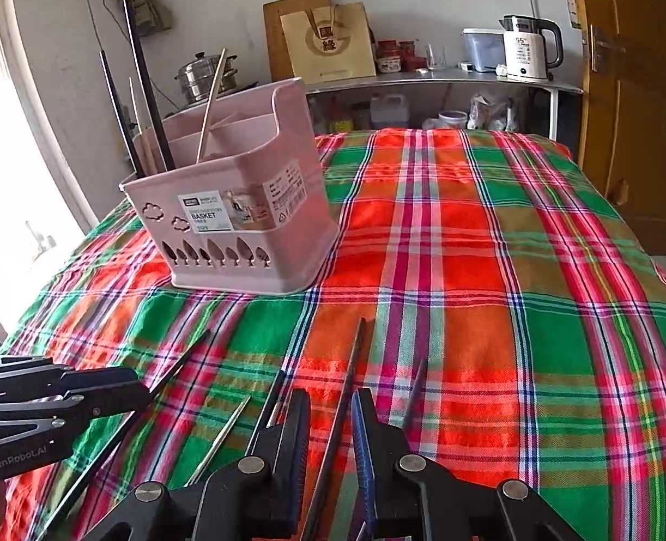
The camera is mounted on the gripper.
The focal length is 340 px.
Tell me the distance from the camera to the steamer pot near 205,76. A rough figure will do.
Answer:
118 centimetres
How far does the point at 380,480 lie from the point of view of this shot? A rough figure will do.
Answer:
7 centimetres
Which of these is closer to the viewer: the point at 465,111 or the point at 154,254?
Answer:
The point at 154,254
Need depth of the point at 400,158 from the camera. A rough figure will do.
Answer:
42 centimetres
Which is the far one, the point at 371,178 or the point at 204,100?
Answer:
The point at 204,100
